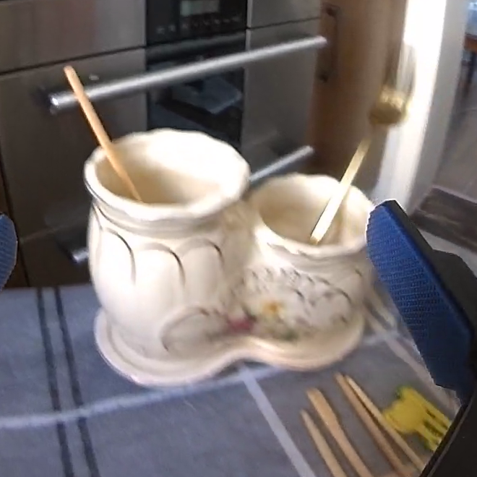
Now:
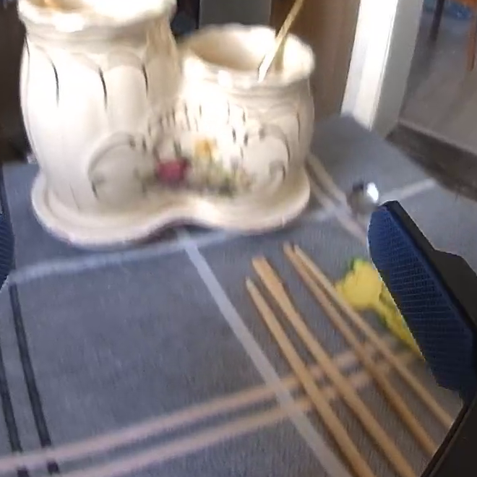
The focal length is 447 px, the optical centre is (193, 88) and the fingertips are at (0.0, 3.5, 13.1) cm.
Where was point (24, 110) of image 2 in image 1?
[94, 272]
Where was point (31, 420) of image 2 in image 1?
out of view
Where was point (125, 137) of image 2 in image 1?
[199, 309]
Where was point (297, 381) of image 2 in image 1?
out of view
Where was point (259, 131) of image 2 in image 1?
[324, 293]
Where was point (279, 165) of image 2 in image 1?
[340, 317]
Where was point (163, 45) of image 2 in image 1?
[237, 223]
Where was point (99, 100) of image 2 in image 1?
[175, 280]
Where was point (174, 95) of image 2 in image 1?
[245, 266]
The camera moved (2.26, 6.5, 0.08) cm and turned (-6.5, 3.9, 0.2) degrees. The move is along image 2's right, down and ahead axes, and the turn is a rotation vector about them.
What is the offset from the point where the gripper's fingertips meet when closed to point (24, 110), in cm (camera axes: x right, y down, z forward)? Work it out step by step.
Same point in image 1: (94, 272)
Lens distortion: too large to triangulate
Depth by eye ≈ 23.4 cm
Right of the camera ≈ -9.3 cm
Down from the camera ≈ 1.3 cm
Offset = (right, down, depth) - fingertips = (-9.3, 1.3, 23.4) - (0.0, 3.5, 13.1) = (-9.3, -2.2, 10.3) cm
Would closing now pinch that exact spot? no
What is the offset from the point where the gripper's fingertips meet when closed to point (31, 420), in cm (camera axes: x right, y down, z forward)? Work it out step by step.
Same point in image 1: out of view, so can't triangulate
Depth by eye ≈ 15.7 cm
Right of the camera ≈ -7.6 cm
Down from the camera ≈ 15.7 cm
Offset = (right, down, depth) - fingertips = (-7.6, 15.7, 15.7) - (0.0, 3.5, 13.1) = (-7.6, 12.2, 2.6) cm
Would closing now pinch that exact spot? no
